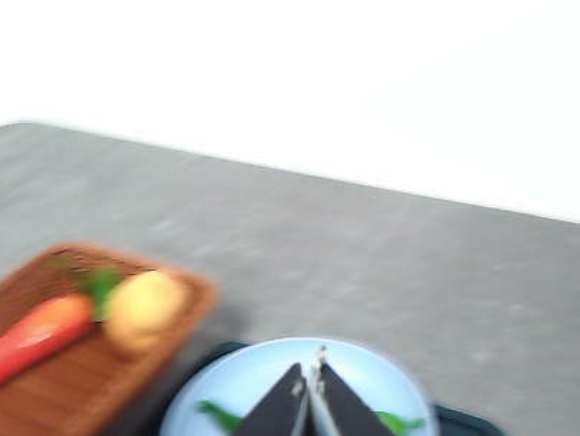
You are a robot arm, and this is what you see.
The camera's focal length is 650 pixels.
Q1. What is the Euclidean distance between the surface at (167,178) and the surface at (229,64)? (in inches) Return JSON.
A1. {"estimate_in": 6.8}

Q2. From the camera, how far is the surface at (333,136)? (in inches) Return JSON.
A2. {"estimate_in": 33.0}

Q3. Quick one: depth of the surface at (167,178)? (in inches) Return JSON.
A3. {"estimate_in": 34.9}

Q4. Compute the norm of the vector from the surface at (475,400) to the surface at (573,341). (in inches) Return JSON.
A4. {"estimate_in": 4.9}

Q5. How do the surface at (229,64) and the surface at (71,326) compare, which is closer to the camera? Return JSON.
A5. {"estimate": "surface at (71,326)"}

Q6. how far away is the surface at (573,341) from the camera in this shot
(in inches) Return JSON.
A6. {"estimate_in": 23.0}

Q7. Distance from the surface at (333,136) to the surface at (214,80)? (in inches) Return JSON.
A7. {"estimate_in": 6.9}

